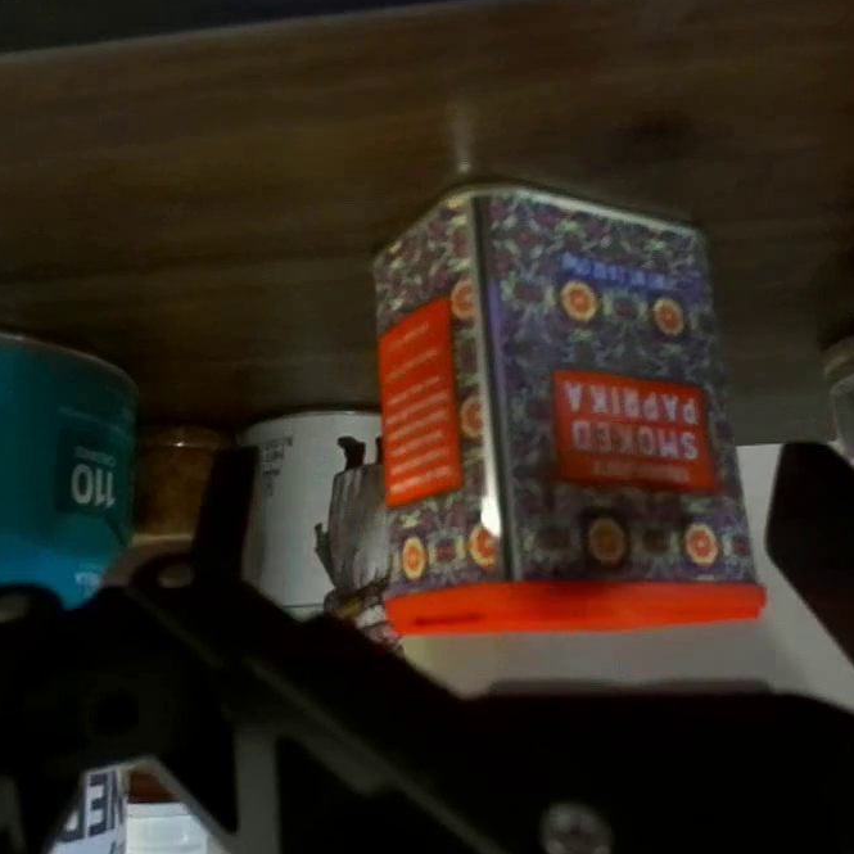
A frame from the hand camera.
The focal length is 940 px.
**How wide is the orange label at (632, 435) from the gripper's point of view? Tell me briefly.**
The orange label at (632, 435): about 2.0 cm.

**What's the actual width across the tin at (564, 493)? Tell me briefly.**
It's about 6.5 cm across.

